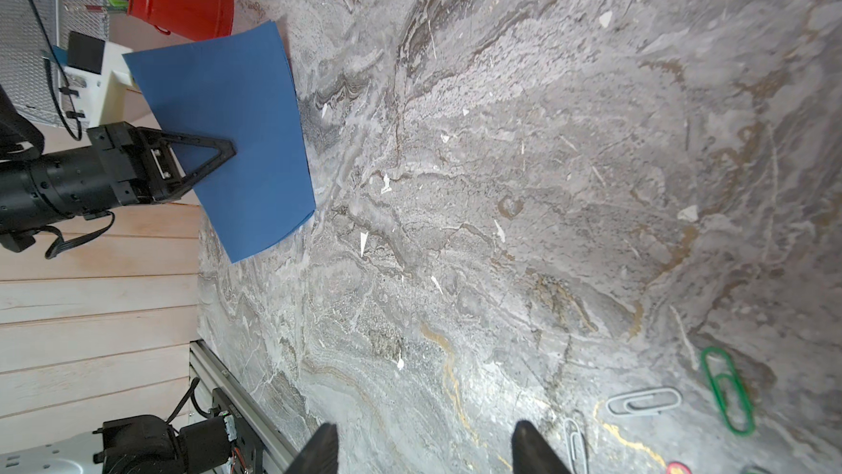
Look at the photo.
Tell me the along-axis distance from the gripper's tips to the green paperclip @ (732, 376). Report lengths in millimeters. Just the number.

24

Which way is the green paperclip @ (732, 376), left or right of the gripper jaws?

right

